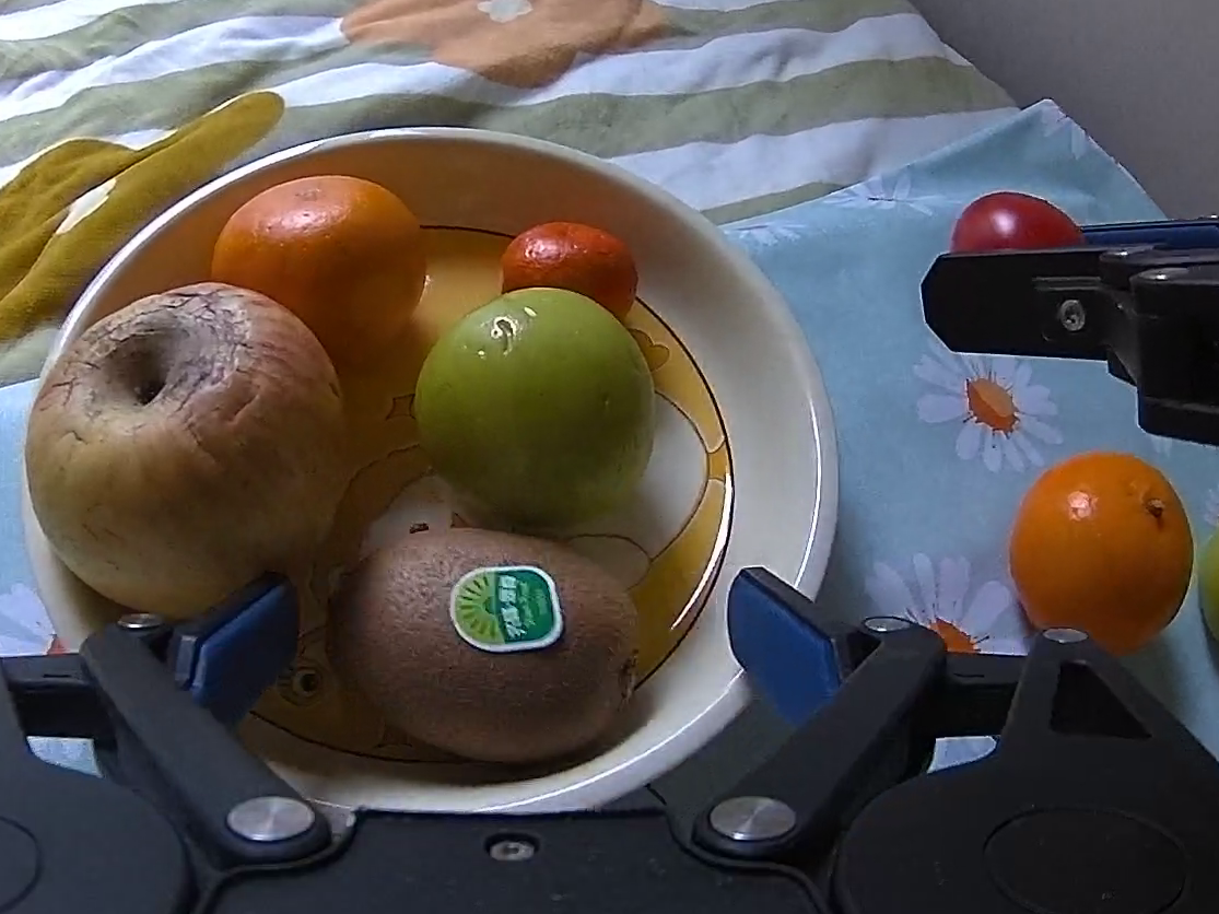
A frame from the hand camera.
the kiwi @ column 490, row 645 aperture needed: 6.3 cm
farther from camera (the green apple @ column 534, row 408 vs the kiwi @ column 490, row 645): the green apple
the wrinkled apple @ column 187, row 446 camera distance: 14.2 cm
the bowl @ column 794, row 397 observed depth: 20.2 cm
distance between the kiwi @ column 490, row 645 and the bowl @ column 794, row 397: 10.4 cm
